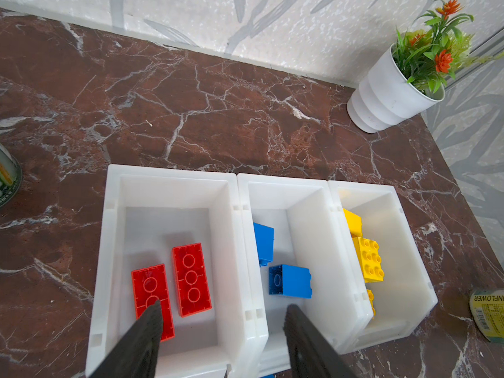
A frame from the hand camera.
Were the small yellow brick at <369, 259> moved across to the gripper's other side, would it appear right of the gripper in the image?

no

If the small yellow brick at <369, 259> gets towed away from the middle of the image, which side goes last, right or left?

left

